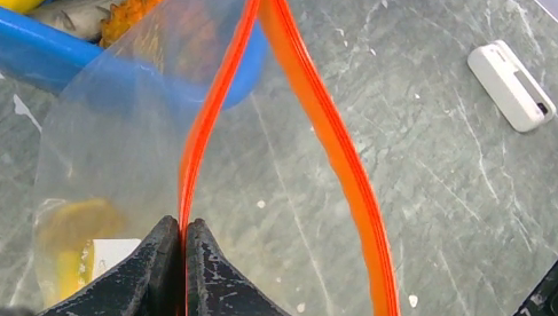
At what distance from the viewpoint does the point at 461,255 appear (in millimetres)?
496

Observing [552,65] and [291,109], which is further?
[552,65]

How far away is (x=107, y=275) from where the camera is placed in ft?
0.305

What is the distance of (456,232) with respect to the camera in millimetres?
504

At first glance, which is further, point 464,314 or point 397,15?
point 397,15

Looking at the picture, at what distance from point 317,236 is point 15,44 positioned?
295 millimetres

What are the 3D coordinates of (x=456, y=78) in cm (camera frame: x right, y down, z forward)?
(19.4, -8.8, 58.7)

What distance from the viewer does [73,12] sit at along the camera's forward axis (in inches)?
15.80

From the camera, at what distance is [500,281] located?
0.499 meters

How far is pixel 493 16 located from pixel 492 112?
14.2 cm

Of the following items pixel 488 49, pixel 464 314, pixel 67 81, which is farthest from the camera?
pixel 488 49

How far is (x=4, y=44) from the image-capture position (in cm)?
33.9

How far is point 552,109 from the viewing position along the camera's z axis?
57.5 centimetres

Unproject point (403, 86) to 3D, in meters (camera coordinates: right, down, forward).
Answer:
(0.130, -0.076, 0.557)

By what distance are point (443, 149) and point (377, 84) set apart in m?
0.095

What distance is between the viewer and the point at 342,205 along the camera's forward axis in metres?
0.474

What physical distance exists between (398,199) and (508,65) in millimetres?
211

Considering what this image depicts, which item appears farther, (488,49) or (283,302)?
(488,49)

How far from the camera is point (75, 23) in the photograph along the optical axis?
0.397 meters

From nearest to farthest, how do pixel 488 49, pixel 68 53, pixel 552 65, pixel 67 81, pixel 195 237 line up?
pixel 195 237 < pixel 68 53 < pixel 67 81 < pixel 488 49 < pixel 552 65

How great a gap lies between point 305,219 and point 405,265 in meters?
0.101

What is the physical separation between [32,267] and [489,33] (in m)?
0.568

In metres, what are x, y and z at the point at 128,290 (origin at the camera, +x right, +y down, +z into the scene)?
(-0.027, 0.024, 0.086)
